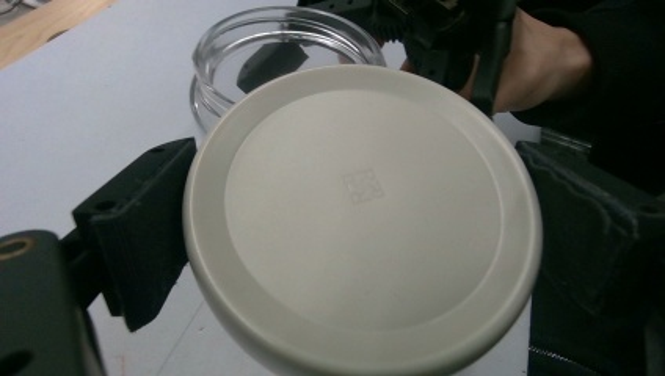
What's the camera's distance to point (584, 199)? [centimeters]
7 centimeters

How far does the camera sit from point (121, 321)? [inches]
8 inches

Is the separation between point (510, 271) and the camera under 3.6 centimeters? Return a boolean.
false

